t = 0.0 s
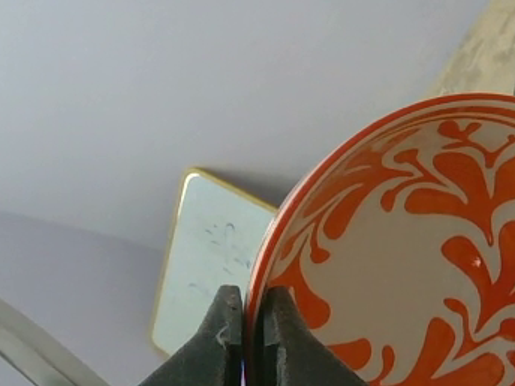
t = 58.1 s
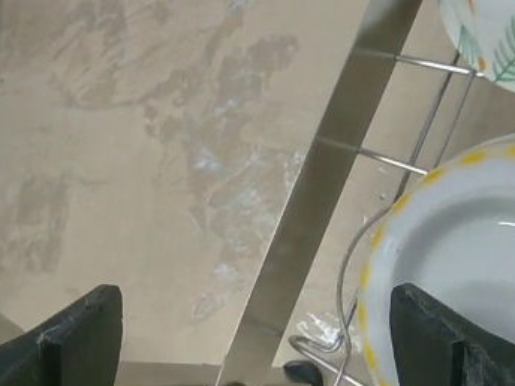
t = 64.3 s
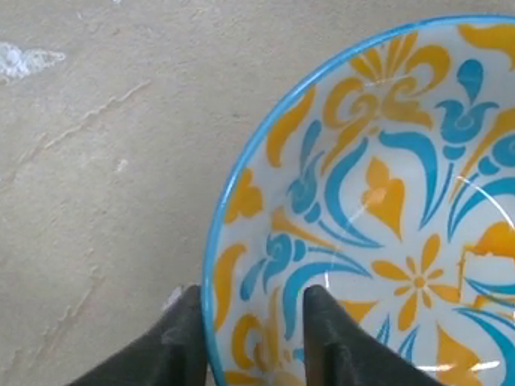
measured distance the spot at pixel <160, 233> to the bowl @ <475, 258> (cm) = 9.2
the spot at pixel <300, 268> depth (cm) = 15.9
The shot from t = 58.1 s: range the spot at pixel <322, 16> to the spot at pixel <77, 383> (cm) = 26.8
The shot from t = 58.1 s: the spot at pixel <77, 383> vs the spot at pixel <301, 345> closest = spot at pixel <77, 383>
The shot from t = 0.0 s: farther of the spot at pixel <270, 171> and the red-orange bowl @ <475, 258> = spot at pixel <270, 171>
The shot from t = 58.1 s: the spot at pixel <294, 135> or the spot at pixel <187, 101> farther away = spot at pixel <187, 101>
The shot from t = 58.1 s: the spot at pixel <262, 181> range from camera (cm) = 33.0
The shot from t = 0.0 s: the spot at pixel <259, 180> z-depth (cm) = 71.4
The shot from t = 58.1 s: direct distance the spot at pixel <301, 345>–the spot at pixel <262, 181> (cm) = 9.3
